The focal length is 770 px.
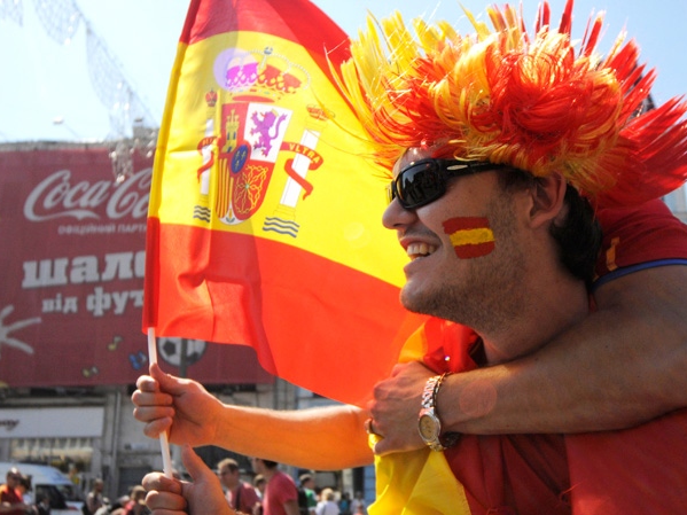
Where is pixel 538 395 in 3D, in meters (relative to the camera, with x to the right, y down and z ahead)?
(0.34, 0.24, 1.34)

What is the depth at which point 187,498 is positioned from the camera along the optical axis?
67.3 inches

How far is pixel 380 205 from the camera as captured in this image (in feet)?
8.05

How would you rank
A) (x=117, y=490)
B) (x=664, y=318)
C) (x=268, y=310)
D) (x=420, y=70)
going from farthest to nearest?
(x=117, y=490)
(x=268, y=310)
(x=420, y=70)
(x=664, y=318)

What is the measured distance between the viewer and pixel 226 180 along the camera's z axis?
8.10 ft

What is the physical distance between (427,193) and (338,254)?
0.92 m

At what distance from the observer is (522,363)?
55.9 inches

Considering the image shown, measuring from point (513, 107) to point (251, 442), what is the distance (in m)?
1.08

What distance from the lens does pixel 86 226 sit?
27369 mm

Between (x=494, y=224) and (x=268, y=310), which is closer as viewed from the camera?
(x=494, y=224)

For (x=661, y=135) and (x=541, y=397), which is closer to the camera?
(x=541, y=397)

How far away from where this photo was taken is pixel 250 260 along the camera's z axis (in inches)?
95.8

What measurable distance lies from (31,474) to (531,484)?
659 inches

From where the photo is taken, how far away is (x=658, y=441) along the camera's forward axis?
1.24 metres

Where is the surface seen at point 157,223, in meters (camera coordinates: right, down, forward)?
(-0.58, -0.11, 2.37)

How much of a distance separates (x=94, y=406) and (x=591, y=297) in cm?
2694

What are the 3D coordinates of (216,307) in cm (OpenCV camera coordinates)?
(-40, 16, 241)

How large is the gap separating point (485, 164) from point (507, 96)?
0.13 metres

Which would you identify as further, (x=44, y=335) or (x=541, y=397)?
(x=44, y=335)

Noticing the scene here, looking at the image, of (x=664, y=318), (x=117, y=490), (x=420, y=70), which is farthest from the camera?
(x=117, y=490)

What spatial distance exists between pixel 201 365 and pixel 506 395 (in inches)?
994

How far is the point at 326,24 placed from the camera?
2.72 meters

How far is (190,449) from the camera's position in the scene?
6.00ft
